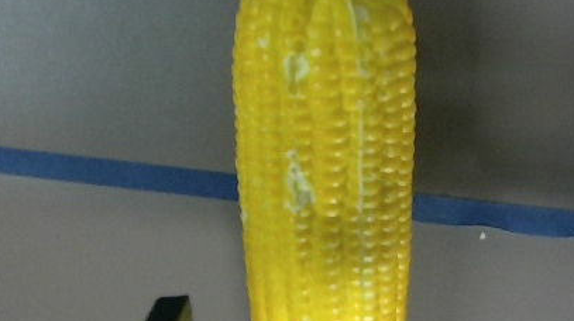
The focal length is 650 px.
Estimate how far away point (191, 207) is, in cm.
23.0
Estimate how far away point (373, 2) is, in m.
0.170
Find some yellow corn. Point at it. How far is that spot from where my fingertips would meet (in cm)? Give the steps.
Where the fingertips would meet: pixel (387, 307), depth ≈ 16.0 cm
Yellow corn: pixel (325, 35), depth ≈ 16.4 cm
Forward = object depth - fingertip depth = 16.4 - 16.0 = 0.4 cm
Right of the fingertips ≈ -1.5 cm
Down from the fingertips ≈ -6.7 cm
Total distance = √(forward² + right² + down²) = √(0.4² + (-1.5)² + (-6.7)²) = 6.9 cm
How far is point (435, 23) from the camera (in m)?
0.207
